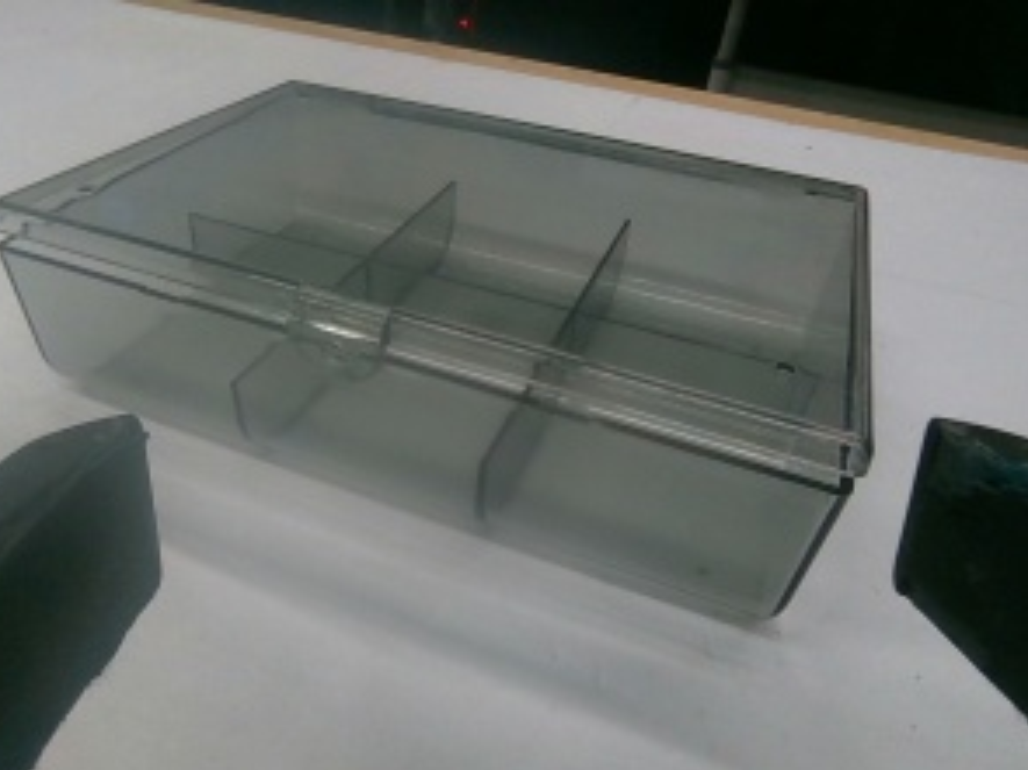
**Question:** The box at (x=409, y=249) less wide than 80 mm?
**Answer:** no

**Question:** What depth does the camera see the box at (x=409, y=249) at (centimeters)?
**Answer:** 23.4

